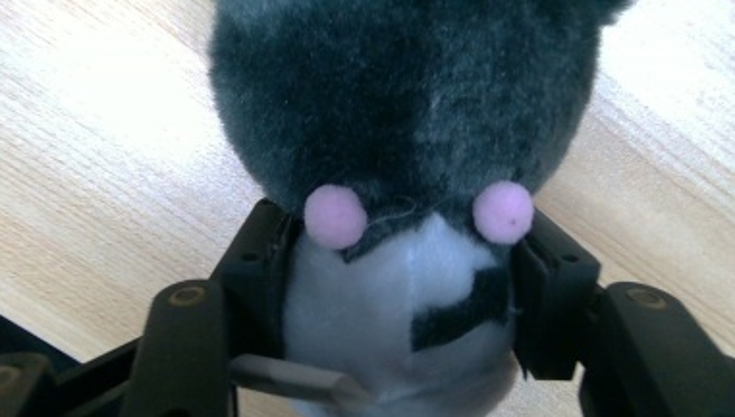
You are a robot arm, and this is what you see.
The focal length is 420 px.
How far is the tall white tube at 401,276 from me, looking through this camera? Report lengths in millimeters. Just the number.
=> not in this picture
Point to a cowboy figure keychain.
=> not in this picture
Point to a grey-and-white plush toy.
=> 402,122
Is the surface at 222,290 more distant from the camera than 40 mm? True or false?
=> true
